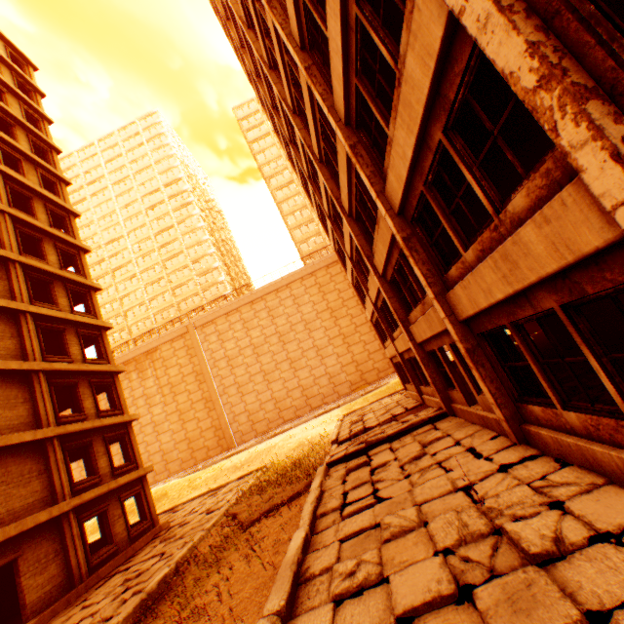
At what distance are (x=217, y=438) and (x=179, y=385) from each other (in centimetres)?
919

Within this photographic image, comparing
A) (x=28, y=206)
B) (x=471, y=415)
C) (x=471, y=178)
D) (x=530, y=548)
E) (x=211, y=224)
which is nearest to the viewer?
(x=530, y=548)

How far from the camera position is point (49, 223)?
1962cm

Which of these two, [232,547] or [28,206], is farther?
[28,206]

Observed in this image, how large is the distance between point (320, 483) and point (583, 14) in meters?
10.7

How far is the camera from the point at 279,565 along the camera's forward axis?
6863mm

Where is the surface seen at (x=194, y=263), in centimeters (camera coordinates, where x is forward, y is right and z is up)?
(5825, -2193, 901)

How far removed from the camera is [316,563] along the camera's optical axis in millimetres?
5477

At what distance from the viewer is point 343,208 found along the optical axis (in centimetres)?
1351

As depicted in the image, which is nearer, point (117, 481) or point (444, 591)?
point (444, 591)

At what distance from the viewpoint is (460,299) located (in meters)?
6.46

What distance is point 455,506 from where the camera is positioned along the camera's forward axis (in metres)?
5.30

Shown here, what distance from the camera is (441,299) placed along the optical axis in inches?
286

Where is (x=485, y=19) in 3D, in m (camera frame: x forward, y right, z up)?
(2.98, 1.65, 2.79)

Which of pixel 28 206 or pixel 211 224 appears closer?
pixel 28 206

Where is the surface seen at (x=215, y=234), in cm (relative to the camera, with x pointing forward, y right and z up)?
(6650, -2047, 1652)

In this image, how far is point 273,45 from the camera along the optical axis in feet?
43.9

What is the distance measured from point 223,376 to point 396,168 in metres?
41.4

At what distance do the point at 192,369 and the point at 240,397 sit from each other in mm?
8207

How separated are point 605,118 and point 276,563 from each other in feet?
30.3

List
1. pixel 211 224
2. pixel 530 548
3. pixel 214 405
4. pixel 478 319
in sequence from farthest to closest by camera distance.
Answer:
pixel 211 224, pixel 214 405, pixel 478 319, pixel 530 548

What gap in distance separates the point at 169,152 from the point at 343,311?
169 feet

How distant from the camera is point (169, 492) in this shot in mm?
27797
